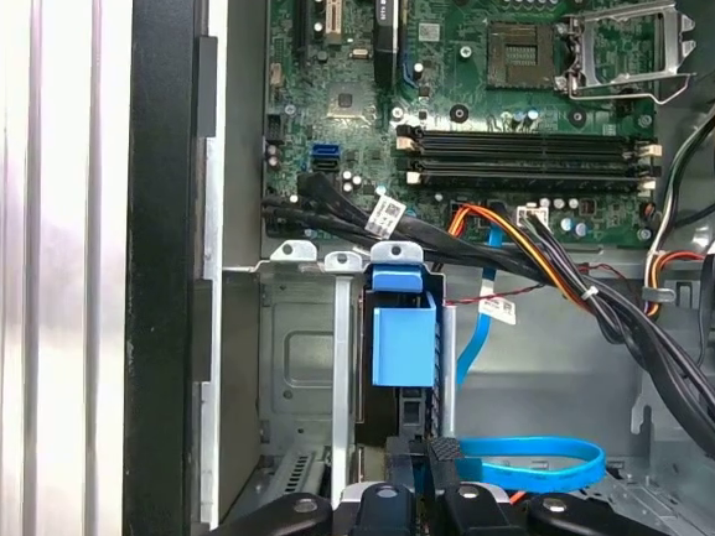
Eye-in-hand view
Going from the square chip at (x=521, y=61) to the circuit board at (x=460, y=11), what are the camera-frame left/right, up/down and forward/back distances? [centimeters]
left 3.8 cm, up 3.2 cm, forward 0.0 cm

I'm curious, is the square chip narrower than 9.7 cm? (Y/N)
Y

